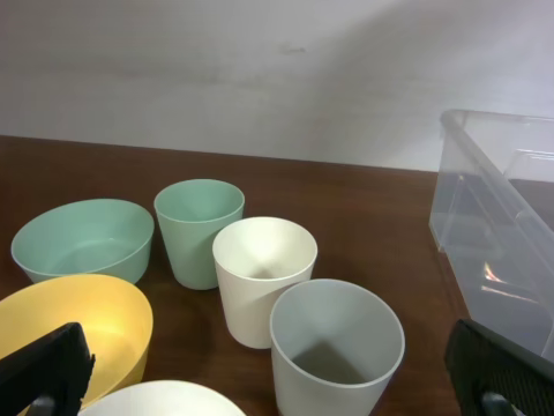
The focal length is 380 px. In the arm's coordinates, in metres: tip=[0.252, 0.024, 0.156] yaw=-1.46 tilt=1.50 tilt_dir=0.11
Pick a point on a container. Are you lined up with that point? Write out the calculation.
Container: pixel (516, 227)
Going straight down, the gripper lands: below the picture
Gap right in the picture ≈ 0.150 m
Gap up in the picture ≈ 0.124 m
Picture right, in the arm's axes = (cos(yaw), sin(yaw)) = (cos(-1.46), sin(-1.46)) = (0.111, -0.994)
Picture up, in the arm's axes = (-sin(yaw), cos(yaw)) = (0.994, 0.111)
Move = gap right × picture right + gap up × picture up = 0.150 × (0.111, -0.994) + 0.124 × (0.994, 0.111) = (0.140, -0.135) m
Goal = tip + move = (0.252, 0.024) + (0.140, -0.135) = (0.392, -0.111) m
Length of the move = √(0.140² + (-0.135)²) = 0.194 m
Lined up (within 0.02 m)? 0.194 ≥ 0.02, so no
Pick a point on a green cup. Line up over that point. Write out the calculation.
Green cup: pixel (197, 206)
Going straight down, the gripper lands: below the picture
Gap right in the picture ≈ -0.069 m
Gap up in the picture ≈ 0.257 m
Picture right, in the arm's axes = (cos(yaw), sin(yaw)) = (cos(-1.46), sin(-1.46)) = (0.111, -0.994)
Picture up, in the arm's axes = (-sin(yaw), cos(yaw)) = (0.994, 0.111)
Move = gap right × picture right + gap up × picture up = -0.069 × (0.111, -0.994) + 0.257 × (0.994, 0.111) = (0.248, 0.097) m
Goal = tip + move = (0.252, 0.024) + (0.248, 0.097) = (0.500, 0.121) m
Length of the move = √(0.248² + 0.097²) = 0.266 m
Already lined up (within 0.02 m)? 0.266 ≥ 0.02, so no
